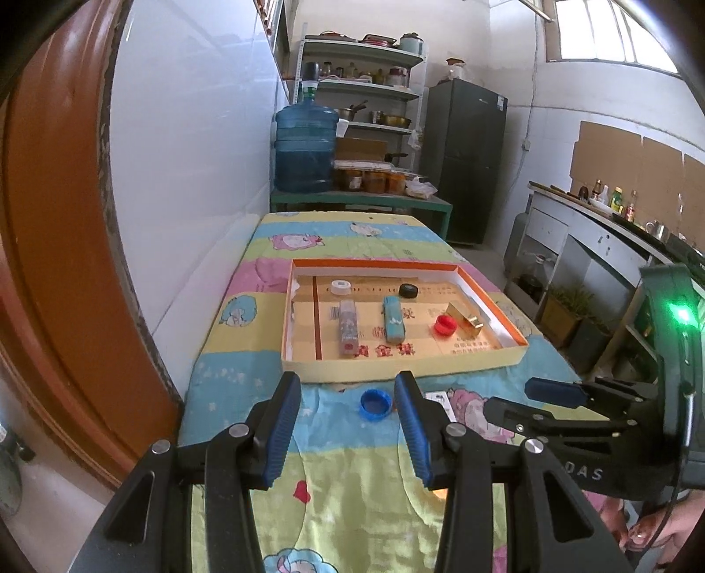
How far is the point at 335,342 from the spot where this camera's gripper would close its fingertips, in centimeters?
18.5

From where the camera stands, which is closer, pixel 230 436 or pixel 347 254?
pixel 230 436

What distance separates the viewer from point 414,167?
2009 millimetres

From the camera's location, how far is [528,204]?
4.990 ft

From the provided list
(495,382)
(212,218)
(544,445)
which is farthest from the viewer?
(212,218)

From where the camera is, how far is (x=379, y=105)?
1.89 m

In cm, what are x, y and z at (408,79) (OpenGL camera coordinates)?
(52.9, 204.6, -173.9)

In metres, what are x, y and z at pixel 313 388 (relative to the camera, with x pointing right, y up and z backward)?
(-0.035, -0.079, -0.255)

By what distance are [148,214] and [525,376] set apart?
44.4cm

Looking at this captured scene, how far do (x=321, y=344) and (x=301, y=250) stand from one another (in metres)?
0.29

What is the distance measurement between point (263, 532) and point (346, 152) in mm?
1275

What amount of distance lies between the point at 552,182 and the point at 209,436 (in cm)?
237.7

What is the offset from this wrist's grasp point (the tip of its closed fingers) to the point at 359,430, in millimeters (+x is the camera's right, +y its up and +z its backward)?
(9, -74, -92)

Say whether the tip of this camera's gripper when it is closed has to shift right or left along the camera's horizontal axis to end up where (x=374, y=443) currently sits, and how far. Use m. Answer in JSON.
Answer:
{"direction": "right", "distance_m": 0.022}

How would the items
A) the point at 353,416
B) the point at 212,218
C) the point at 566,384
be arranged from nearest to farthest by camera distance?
the point at 566,384
the point at 353,416
the point at 212,218

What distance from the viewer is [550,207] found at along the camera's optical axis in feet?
3.60

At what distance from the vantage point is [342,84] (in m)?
1.57

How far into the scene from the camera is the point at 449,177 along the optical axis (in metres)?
1.90

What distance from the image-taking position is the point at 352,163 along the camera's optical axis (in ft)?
3.49

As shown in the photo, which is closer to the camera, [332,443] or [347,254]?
[332,443]

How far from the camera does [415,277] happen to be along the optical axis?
1.534 ft

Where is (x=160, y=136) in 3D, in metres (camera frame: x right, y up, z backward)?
(-0.168, 0.152, -0.160)

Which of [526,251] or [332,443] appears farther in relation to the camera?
[526,251]

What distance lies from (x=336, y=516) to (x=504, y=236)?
2537 mm

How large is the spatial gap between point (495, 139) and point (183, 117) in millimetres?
2381

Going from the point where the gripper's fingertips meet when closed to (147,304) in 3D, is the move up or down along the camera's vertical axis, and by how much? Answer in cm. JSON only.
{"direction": "up", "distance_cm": 3.8}

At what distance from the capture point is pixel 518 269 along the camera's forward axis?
1.47 metres
